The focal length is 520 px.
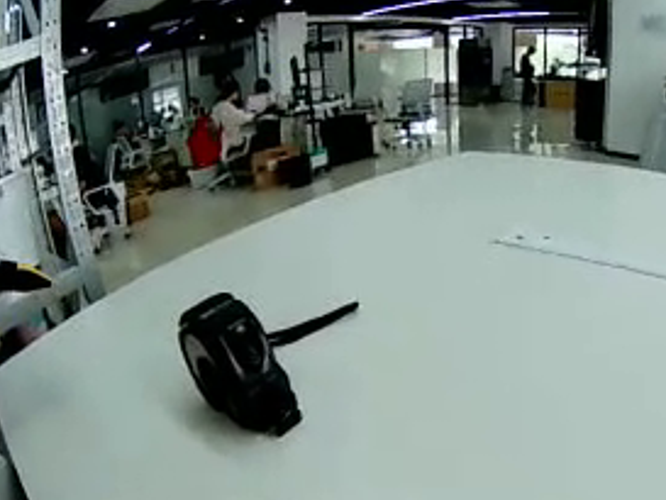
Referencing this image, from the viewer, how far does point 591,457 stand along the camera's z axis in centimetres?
25.7

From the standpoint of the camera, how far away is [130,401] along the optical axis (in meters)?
0.43

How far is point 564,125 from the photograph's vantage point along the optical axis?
17.894ft

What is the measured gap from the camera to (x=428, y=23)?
6.15 meters

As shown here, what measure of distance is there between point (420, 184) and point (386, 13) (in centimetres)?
632.2

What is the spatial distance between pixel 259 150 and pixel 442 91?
7.768 ft

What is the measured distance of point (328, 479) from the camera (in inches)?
11.50

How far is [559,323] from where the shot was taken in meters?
0.41

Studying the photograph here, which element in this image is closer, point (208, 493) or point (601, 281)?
point (208, 493)

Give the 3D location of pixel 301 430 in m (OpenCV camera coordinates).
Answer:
(-0.025, 0.121, 0.343)

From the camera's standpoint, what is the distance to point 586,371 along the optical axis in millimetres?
338

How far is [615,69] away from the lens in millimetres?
4676

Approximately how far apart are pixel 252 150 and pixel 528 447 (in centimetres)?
496.4

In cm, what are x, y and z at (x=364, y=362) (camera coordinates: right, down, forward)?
(2.5, 9.0, 41.0)

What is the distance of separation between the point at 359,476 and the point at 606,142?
552.4 cm

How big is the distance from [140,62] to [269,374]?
7.22m

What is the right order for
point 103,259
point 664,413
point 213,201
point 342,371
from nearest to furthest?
point 664,413
point 342,371
point 103,259
point 213,201

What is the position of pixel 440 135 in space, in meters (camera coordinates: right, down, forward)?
(1.081, -1.263, 5.464)

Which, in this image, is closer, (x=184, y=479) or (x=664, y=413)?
(x=664, y=413)

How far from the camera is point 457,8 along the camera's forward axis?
20.324 ft

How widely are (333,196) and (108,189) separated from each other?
3.70 metres

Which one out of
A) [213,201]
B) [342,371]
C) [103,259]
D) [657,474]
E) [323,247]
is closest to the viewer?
[657,474]

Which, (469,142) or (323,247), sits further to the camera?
(469,142)
